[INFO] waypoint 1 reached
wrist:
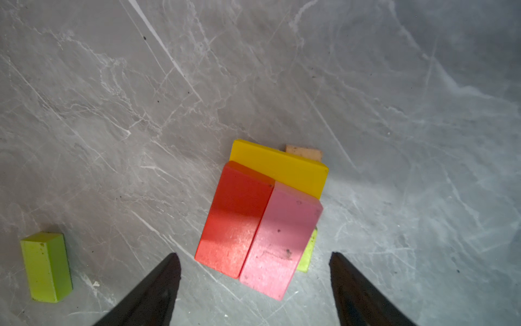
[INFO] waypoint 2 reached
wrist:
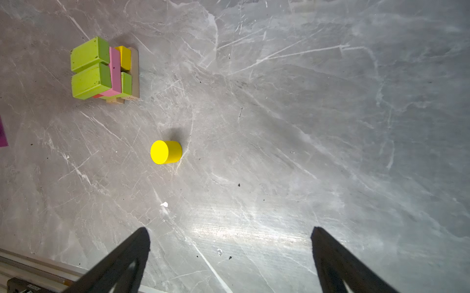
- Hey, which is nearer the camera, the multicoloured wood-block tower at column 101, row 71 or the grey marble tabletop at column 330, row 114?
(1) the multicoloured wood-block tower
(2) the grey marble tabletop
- 2
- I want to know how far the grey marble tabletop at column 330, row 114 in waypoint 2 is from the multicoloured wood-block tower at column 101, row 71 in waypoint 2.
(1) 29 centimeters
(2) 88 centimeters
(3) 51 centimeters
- 1
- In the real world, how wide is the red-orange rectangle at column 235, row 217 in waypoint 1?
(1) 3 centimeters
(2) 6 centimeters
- 1
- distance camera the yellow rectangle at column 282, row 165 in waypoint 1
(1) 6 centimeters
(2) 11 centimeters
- 2
